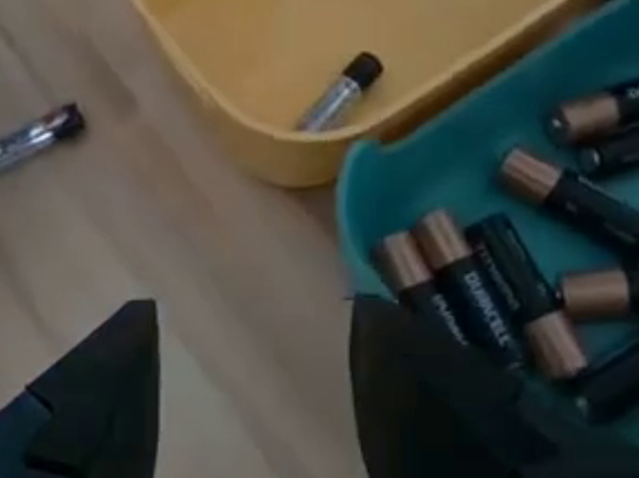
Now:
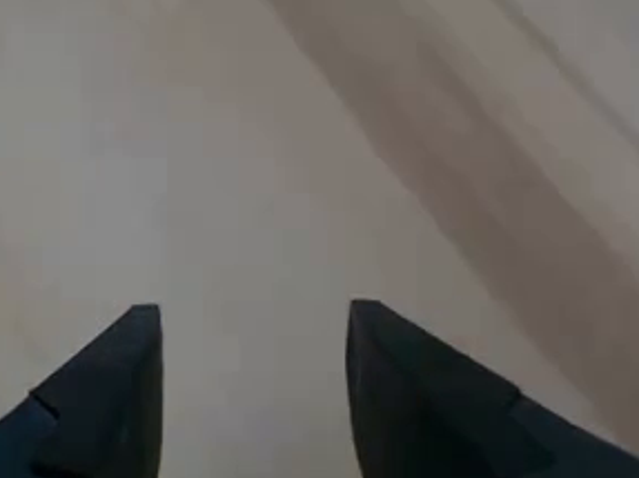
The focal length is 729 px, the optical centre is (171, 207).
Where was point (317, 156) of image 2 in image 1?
out of view
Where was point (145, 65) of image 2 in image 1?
out of view
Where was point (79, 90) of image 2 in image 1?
out of view
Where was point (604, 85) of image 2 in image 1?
out of view
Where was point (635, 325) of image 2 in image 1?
out of view
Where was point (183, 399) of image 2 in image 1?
out of view
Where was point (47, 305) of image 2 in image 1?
out of view
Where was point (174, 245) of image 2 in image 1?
out of view
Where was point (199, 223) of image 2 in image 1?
out of view
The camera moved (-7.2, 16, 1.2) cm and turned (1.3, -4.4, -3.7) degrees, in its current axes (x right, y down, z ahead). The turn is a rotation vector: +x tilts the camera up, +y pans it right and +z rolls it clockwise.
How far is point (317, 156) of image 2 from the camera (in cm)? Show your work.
In image 1: out of view, so can't triangulate
Depth by eye ≈ 17.7 cm
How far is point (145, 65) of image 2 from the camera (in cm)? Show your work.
In image 1: out of view, so can't triangulate
Depth by eye ≈ 19.4 cm
